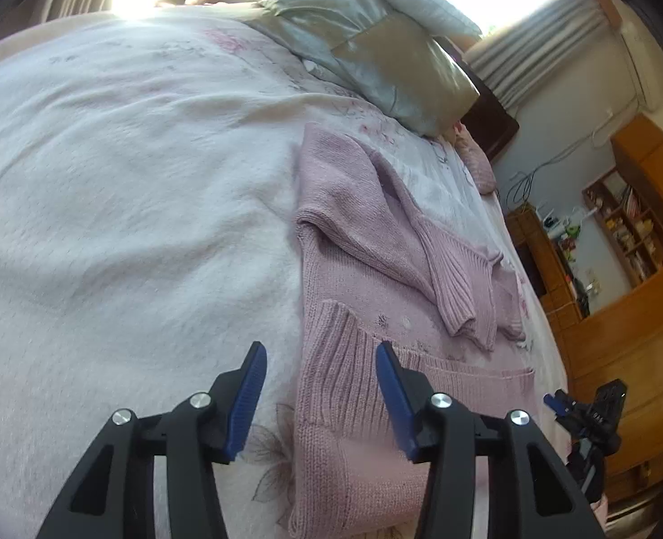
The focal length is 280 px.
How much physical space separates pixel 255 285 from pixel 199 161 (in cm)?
10.3

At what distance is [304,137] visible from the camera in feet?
0.91

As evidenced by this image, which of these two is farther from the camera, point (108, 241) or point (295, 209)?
point (295, 209)

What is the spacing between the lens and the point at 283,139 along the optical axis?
0.893 ft

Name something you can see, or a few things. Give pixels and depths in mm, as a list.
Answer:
- flowered bedspread (118, 211): 116 mm
- pillows (392, 63): 572 mm
- pink sweater (365, 310): 210 mm

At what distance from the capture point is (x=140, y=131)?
0.468 ft

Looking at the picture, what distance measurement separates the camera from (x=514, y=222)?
6.902 feet

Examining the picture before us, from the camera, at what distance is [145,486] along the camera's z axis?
0.146ft

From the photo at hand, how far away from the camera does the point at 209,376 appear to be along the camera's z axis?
11.9 centimetres

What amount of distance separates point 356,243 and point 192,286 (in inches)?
5.60

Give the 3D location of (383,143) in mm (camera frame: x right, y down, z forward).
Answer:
(99, -238, 479)

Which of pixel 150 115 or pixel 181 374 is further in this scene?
pixel 150 115

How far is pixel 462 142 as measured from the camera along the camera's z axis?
1032mm

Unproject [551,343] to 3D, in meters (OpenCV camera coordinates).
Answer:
(0.743, 0.237, 0.681)

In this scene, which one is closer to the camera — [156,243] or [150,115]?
[156,243]

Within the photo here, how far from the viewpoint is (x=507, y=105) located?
133.2cm

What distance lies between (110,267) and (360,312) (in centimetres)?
16.8

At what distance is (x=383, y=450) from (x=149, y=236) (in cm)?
19.0
